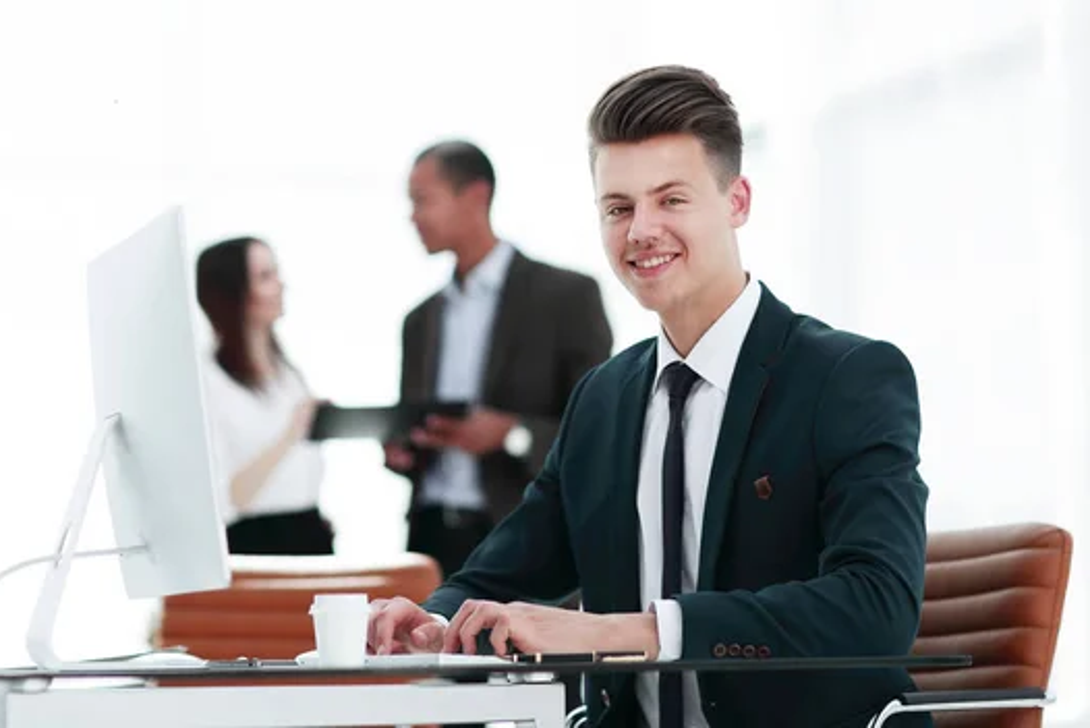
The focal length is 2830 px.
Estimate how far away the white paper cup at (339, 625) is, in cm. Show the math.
Endpoints: (339, 593), (339, 667)
Actual size: about 8.1 cm
Size in the image = 667 - 593 = 74 px
Distance from the camera = focal length * actual size / size in the image = 2830 * 8.1 / 74 = 309.8 cm
